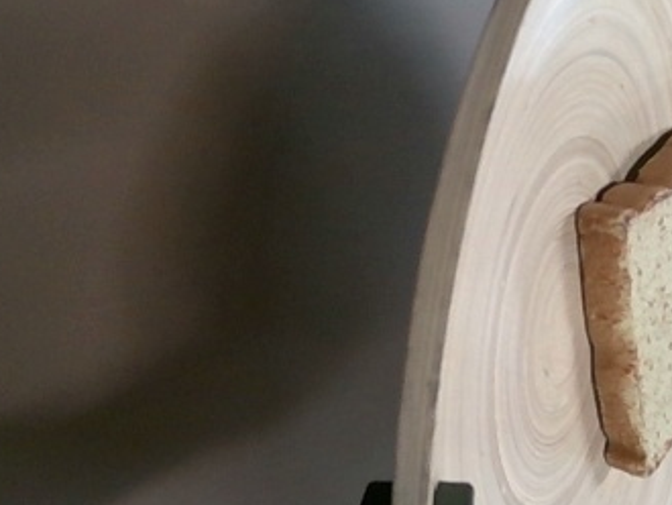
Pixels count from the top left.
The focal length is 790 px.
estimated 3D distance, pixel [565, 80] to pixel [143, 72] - 114 mm
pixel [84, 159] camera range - 199 mm
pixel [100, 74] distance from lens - 201 mm
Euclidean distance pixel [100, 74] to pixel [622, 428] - 207 mm
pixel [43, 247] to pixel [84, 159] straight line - 23 mm
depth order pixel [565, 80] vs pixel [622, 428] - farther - pixel [622, 428]
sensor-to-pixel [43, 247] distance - 194 mm
